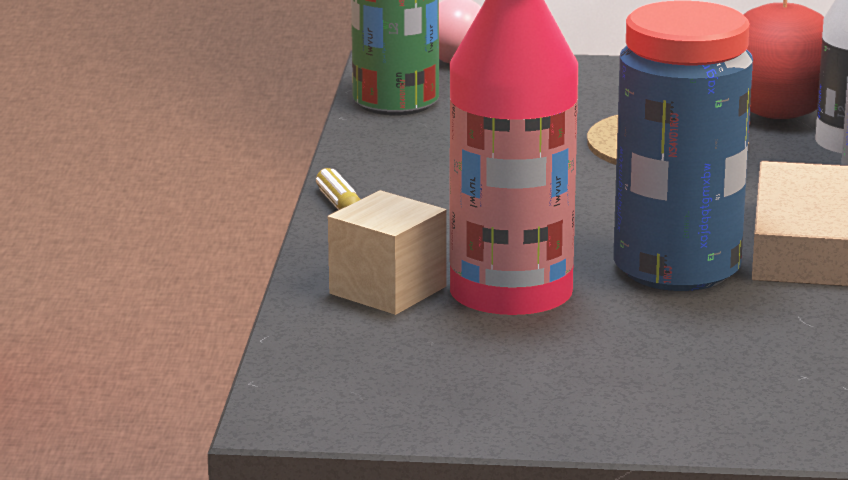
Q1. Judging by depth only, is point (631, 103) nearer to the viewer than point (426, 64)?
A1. yes

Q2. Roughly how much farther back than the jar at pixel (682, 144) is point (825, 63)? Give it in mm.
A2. 205 mm

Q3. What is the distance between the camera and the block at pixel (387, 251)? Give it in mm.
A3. 1135 mm

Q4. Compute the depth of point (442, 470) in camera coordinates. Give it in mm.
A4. 1012 mm

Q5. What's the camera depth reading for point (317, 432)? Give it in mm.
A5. 1033 mm

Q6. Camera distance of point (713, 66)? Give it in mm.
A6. 1122 mm

